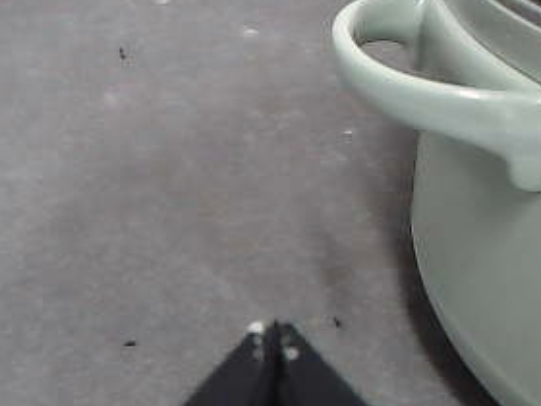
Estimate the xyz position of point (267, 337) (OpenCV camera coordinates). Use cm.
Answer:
(0.0, 1.9, 12.3)

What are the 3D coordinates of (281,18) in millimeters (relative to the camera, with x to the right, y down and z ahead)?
(7, -115, 540)

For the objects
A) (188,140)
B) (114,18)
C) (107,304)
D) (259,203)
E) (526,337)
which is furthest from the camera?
(114,18)

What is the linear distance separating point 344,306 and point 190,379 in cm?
6.3

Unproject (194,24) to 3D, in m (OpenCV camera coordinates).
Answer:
(-0.047, -0.111, 0.543)

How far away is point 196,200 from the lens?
0.38 m

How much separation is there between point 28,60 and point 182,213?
7.56 inches

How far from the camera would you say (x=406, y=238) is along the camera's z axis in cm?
35.0

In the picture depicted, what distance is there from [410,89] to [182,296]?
158 millimetres

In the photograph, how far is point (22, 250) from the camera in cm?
35.6

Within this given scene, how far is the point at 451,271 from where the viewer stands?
26.3cm

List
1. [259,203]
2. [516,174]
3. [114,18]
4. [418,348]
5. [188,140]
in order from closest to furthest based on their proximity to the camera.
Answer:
[516,174] < [418,348] < [259,203] < [188,140] < [114,18]

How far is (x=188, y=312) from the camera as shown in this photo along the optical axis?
1.049 ft

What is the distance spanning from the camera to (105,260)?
0.35 m

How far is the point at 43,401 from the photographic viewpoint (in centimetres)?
28.7

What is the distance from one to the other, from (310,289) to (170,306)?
0.05m

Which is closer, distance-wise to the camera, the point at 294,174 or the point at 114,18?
the point at 294,174

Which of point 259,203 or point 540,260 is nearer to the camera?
point 540,260

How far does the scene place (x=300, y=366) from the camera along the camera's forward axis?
115mm

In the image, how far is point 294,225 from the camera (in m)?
0.36

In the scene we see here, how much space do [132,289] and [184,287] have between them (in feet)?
0.07

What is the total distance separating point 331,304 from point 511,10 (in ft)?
0.48
